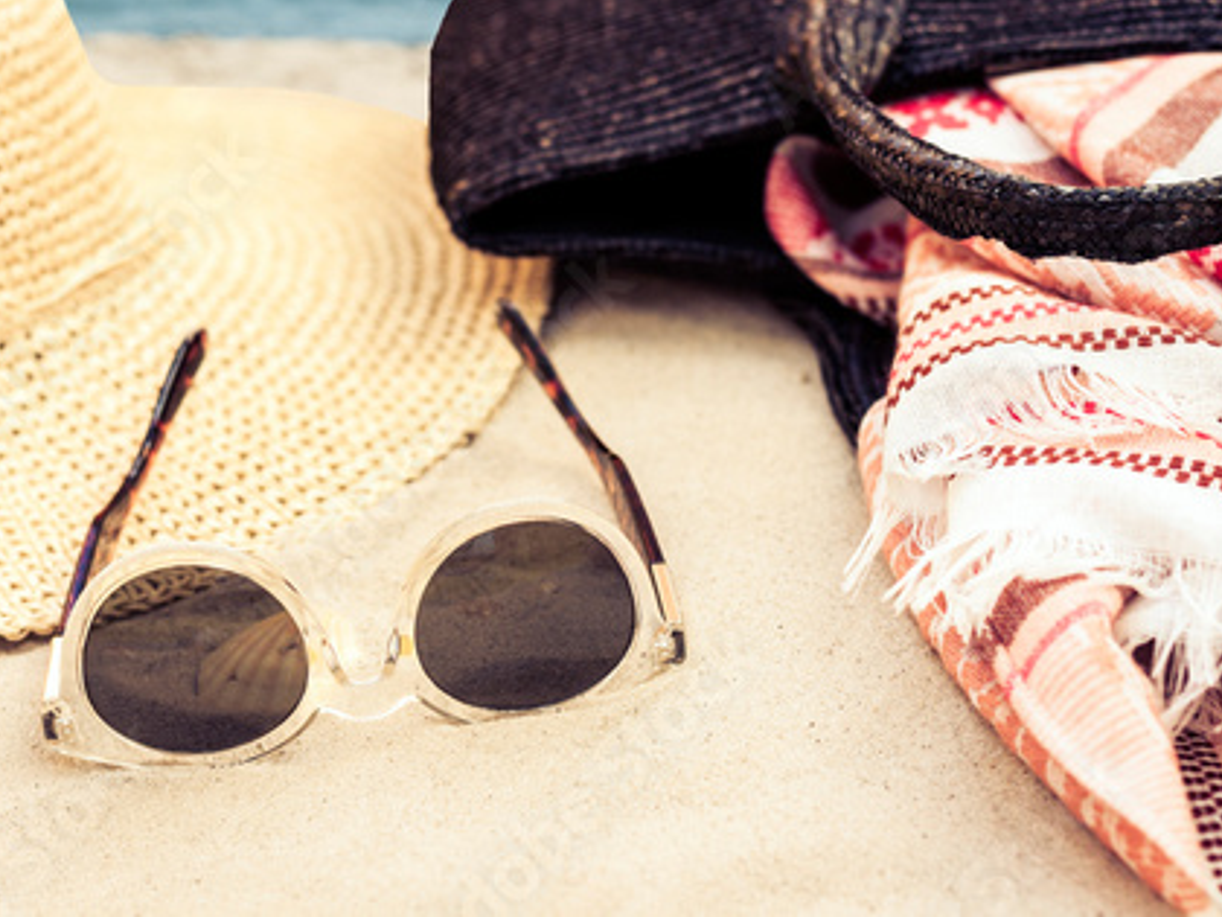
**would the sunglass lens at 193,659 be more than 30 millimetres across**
yes

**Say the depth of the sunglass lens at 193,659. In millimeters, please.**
about 363 millimetres

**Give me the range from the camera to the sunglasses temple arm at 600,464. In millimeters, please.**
about 427 millimetres

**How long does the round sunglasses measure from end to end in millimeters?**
about 138 millimetres

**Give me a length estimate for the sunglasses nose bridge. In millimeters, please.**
about 20 millimetres

